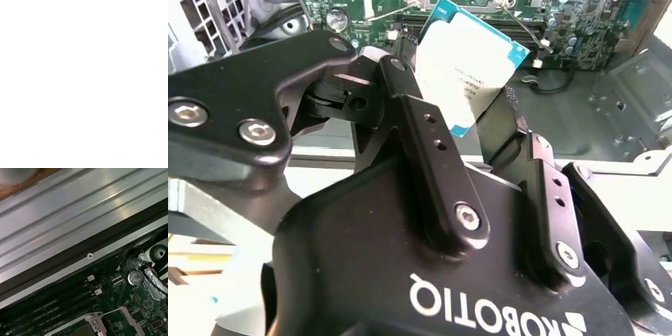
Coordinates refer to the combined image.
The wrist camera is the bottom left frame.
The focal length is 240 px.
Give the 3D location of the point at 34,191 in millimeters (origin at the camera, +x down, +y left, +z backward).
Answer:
(-74, 61, -293)

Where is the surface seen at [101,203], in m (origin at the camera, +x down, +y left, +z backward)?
(-0.060, -0.021, -0.302)

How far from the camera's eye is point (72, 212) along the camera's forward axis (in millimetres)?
296

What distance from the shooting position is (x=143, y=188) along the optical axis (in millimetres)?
309

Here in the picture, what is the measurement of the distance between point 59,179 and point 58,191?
15mm

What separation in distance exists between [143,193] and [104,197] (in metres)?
0.047

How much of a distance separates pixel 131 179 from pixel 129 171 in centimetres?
1.1

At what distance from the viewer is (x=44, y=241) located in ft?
0.940

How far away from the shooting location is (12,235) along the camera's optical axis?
0.284m

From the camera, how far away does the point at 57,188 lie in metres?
0.299

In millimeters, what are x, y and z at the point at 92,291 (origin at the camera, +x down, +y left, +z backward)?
(55, -12, -324)

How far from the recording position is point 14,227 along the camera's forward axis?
0.284 m

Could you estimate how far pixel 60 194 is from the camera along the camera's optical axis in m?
0.298

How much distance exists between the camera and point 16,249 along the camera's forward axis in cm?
28.1

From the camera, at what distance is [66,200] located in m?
0.298

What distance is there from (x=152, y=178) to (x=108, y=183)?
5.7cm
